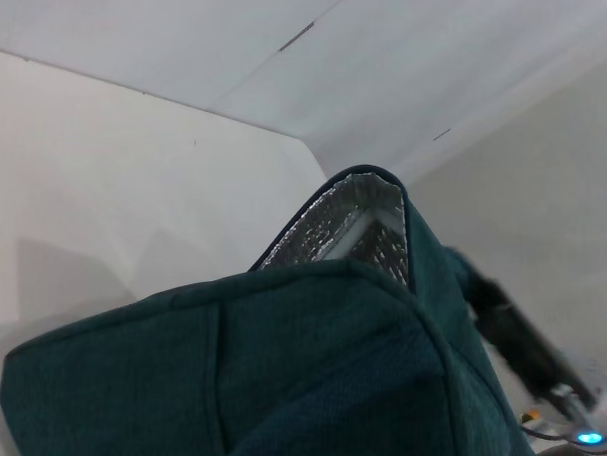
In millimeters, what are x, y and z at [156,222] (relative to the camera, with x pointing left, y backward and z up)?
(113, -472, 4)

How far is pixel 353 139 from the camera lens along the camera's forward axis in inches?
38.19

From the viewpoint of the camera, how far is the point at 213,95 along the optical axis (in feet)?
2.035

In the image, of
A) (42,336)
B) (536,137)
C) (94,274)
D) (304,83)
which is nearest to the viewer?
(42,336)

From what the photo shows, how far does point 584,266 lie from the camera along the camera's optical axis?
4.822 ft

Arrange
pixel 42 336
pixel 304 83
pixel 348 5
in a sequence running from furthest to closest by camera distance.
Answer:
pixel 304 83 → pixel 348 5 → pixel 42 336

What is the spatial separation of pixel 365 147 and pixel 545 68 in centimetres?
39.9

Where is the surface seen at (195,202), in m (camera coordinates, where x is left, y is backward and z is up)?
(0.095, -0.539, 0.022)

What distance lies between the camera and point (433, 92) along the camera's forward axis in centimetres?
95.0

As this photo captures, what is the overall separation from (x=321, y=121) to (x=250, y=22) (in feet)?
1.034

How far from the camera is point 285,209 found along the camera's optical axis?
0.702 metres

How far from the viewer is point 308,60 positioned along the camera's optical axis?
64.3 cm

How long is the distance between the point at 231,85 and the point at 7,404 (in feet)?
1.333

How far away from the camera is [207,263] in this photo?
0.504 metres

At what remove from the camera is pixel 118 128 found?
1.633 feet

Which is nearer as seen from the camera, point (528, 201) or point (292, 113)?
point (292, 113)

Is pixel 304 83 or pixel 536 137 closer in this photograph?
pixel 304 83

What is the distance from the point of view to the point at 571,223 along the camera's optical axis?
4.794 feet

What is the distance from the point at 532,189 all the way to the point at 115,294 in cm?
127.7

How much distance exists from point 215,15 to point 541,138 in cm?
114.0

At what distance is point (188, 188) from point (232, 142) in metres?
0.148

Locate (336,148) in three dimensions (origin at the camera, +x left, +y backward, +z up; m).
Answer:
(-0.053, -0.973, 0.126)

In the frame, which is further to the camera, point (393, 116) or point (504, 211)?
point (504, 211)
